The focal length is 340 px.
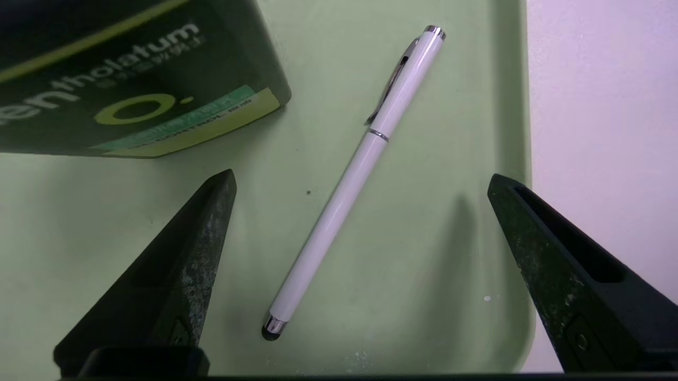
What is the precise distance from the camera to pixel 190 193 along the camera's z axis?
0.139 metres

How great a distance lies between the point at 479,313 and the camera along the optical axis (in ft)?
0.474

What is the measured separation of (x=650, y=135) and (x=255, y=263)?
0.176 m

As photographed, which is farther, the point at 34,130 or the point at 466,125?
the point at 466,125

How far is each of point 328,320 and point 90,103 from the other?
0.115 metres

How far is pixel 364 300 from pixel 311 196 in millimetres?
49

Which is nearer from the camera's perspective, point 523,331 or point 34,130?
point 34,130

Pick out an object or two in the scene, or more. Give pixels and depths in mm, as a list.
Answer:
- slim white pen (349, 196): 136 mm
- black pump bottle (133, 79): 60 mm

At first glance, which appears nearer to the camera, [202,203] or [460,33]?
[202,203]

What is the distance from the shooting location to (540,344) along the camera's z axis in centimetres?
14.8

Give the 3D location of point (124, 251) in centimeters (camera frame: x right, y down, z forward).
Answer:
(-8.8, 2.4, 13.9)

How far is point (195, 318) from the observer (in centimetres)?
8.6

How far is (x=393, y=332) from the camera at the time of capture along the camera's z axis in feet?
0.472

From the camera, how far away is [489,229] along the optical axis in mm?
143

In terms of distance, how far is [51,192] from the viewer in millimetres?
137

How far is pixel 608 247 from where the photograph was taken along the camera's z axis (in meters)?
0.146

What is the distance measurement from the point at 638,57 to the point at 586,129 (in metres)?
0.037

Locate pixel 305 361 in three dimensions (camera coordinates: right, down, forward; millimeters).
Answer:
(-14, 71, 144)
